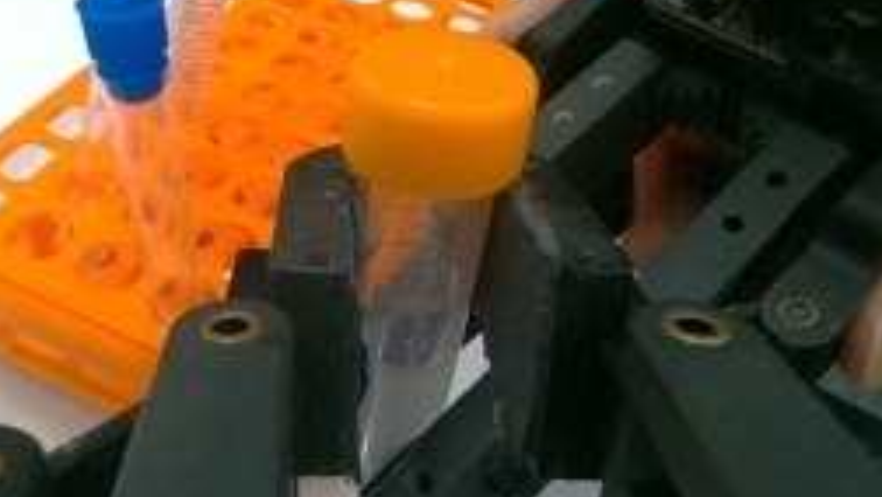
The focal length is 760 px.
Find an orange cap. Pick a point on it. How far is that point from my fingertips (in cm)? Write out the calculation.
Where the fingertips would meet: at (408, 242), depth ≈ 11.2 cm
Orange cap: at (439, 113), depth ≈ 7.6 cm
Forward = object depth − fingertip depth = 7.6 − 11.2 = -3.6 cm
Right of the fingertips ≈ 0.0 cm
Down from the fingertips ≈ -1.5 cm
Distance = √(forward² + right² + down²) = √((-3.6)² + 0.0² + (-1.5)²) = 3.9 cm
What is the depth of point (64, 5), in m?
0.374
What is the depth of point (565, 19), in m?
0.146
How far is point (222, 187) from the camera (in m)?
0.224
